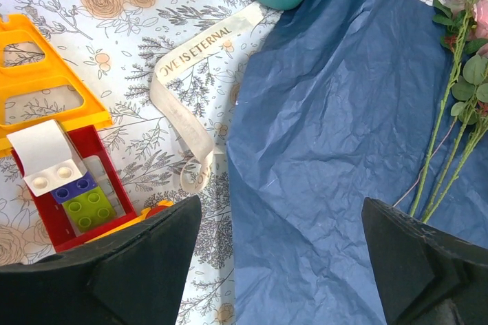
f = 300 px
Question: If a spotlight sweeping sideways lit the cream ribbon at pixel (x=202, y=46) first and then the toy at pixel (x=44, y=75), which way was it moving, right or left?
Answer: left

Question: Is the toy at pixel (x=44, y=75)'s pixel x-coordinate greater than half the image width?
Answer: no

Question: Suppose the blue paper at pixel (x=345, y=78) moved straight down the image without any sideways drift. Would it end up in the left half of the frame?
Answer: no

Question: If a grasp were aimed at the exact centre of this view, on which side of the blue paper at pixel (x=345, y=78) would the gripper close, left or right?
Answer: left

